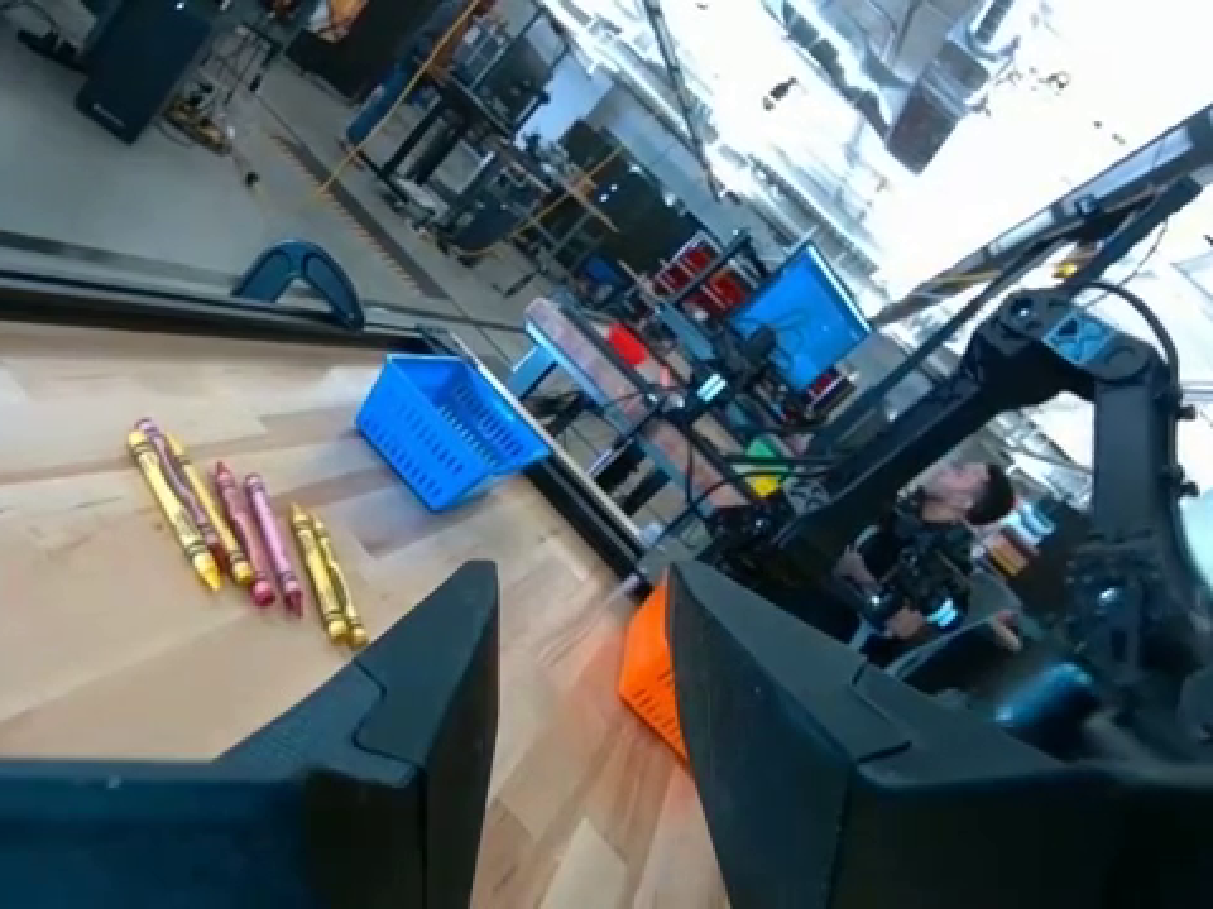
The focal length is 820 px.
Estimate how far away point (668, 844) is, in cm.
46.9
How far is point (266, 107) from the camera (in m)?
4.948
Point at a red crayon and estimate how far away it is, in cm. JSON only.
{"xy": [236, 503], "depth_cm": 39.9}
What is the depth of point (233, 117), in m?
4.447
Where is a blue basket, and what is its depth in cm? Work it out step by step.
Pixel: (438, 420)
Edges: (387, 364), (492, 480)
Apparent size = √((492 - 387)² + (480 - 364)²) = 156 px
Real size ≈ 10.5 cm
Depth = focal length · real size / apparent size = 820 · 10.5 / 156 = 55.2 cm
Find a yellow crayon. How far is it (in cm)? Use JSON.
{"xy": [145, 453], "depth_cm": 37.6}
